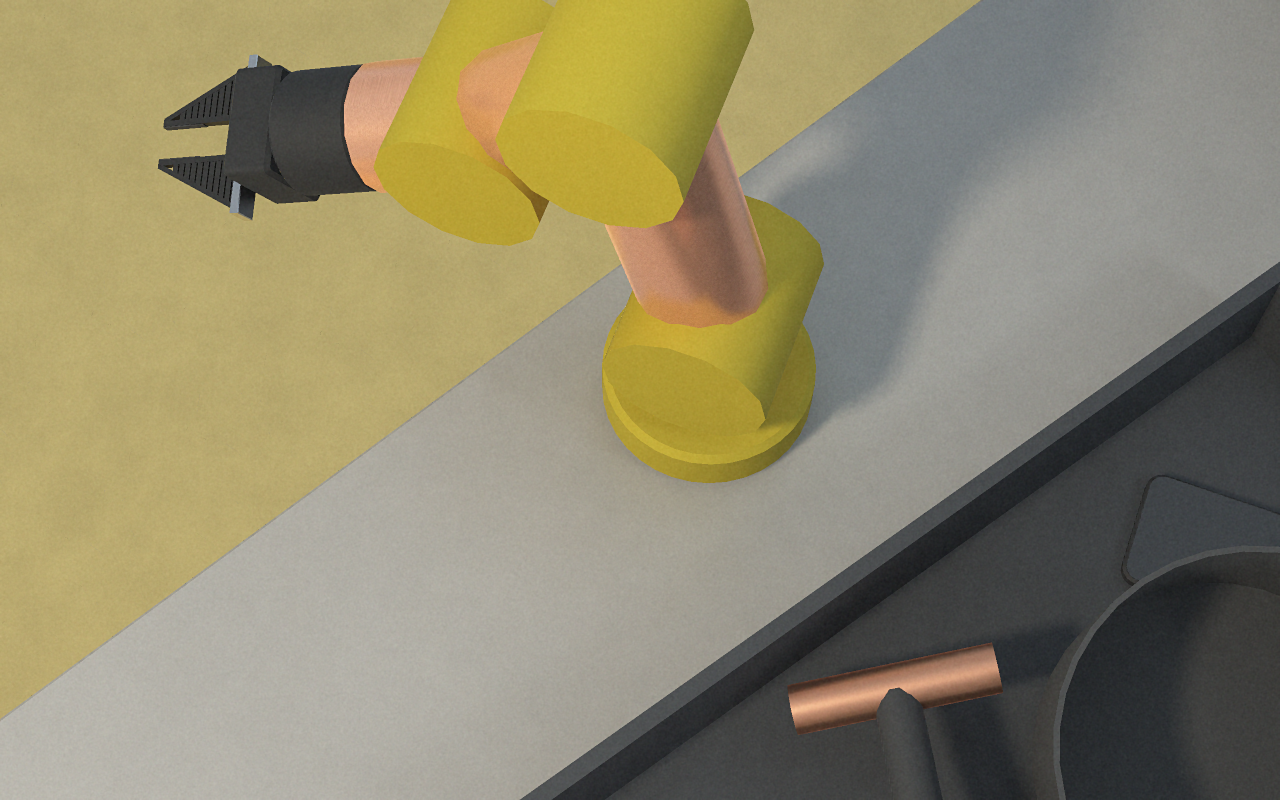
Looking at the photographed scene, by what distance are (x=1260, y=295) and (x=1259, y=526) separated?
13.1cm

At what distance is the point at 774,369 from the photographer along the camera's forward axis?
4.188 ft

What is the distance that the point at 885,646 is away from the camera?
4.356ft

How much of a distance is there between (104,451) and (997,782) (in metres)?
1.158

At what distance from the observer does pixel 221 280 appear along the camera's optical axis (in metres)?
2.290

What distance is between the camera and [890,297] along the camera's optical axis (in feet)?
4.670

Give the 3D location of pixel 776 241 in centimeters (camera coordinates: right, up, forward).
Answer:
(7.3, 8.5, 128.2)

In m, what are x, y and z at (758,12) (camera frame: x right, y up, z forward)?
(0.120, 0.394, 2.429)

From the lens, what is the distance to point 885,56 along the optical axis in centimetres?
240.9

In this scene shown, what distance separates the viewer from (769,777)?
4.249ft

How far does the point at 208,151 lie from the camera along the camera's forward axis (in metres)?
2.350

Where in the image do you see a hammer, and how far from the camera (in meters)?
(899, 708), 1.243 meters

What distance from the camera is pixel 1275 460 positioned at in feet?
4.525

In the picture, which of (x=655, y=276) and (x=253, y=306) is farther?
(x=253, y=306)

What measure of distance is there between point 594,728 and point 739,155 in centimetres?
113.7

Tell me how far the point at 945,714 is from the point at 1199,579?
158mm

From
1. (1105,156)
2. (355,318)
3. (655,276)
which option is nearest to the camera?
(655,276)

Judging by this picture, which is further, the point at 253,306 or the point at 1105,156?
the point at 253,306
